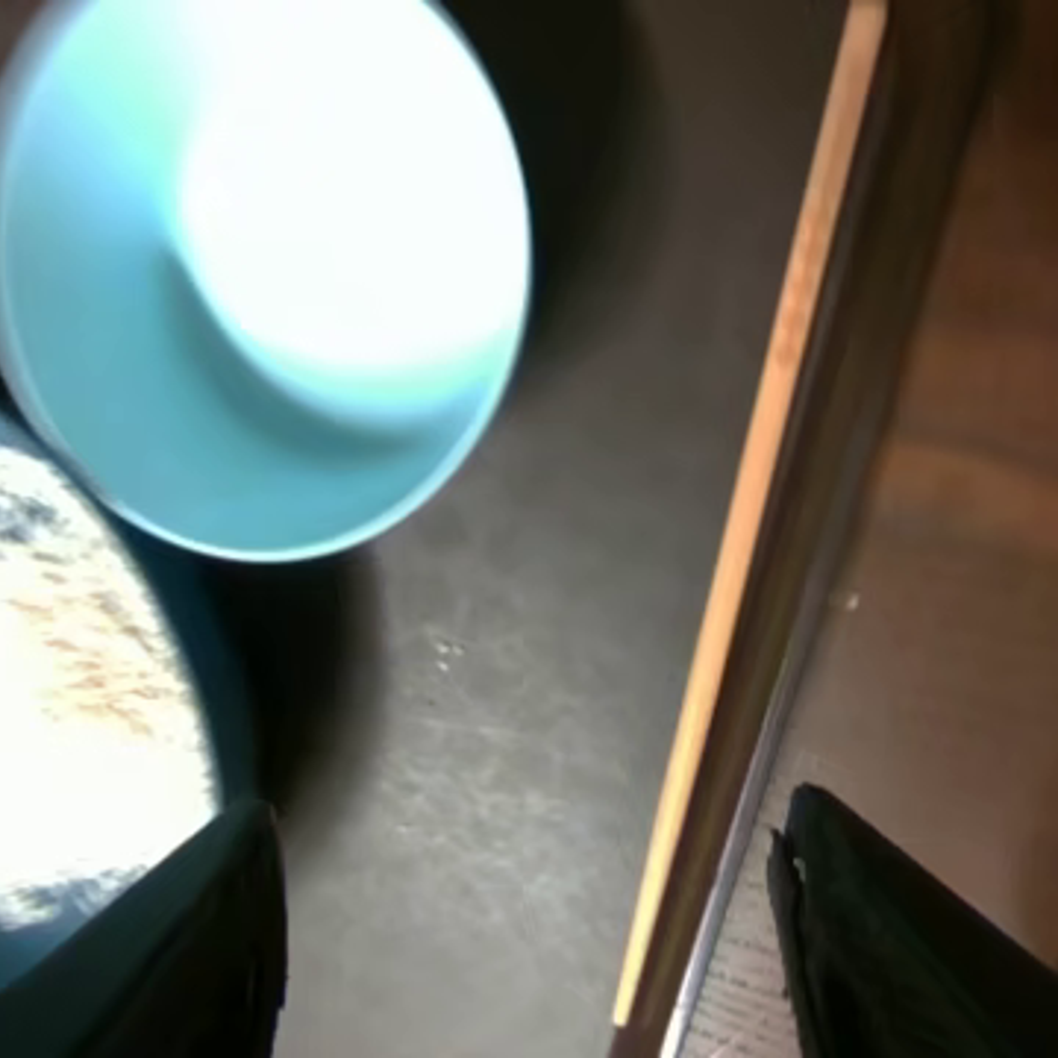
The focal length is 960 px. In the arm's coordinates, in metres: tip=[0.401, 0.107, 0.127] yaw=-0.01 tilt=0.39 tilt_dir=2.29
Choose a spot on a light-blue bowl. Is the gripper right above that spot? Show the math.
Light-blue bowl: pixel (260, 451)
Going straight down, the gripper lands at: (667, 597)
Offset right in the image ≈ -0.097 m
Offset up in the image ≈ 0.032 m
Image right, in the arm's axes = (cos(yaw), sin(yaw)) = (cos(-0.01), sin(-0.01)) = (1.000, -0.010)
Image up, in the arm's axes = (-sin(yaw), cos(yaw)) = (0.010, 1.000)
Move = offset right · image right + offset up · image up = -0.097 · (1.000, -0.010) + 0.032 · (0.010, 1.000) = (-0.097, 0.033) m
Goal = tip + move = (0.401, 0.107) + (-0.097, 0.033) = (0.304, 0.140) m
Distance to move = √((-0.097)² + 0.033²) = 0.102 m
Lined up (within 0.02 m)? 0.102 ≥ 0.02, so no
